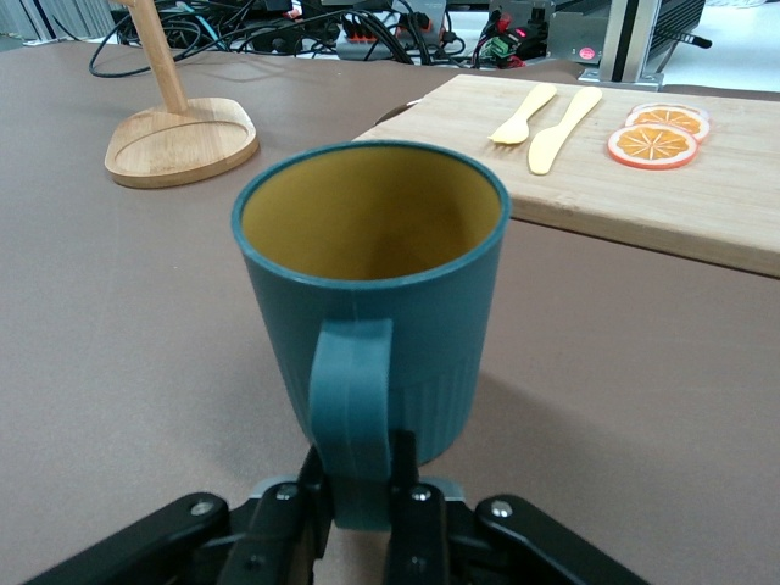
Operator: Tell me the actual length of the cup at (369, 240). Roughly is fine.
Robot: about 12 cm
Operator: teleop here, will the cup at (369, 240) fit between the pads at 9 cm open?
Robot: yes
Operator: What's the distance from my viewpoint to the cup at (369, 240)? Roughly is fine.
Robot: about 18 cm
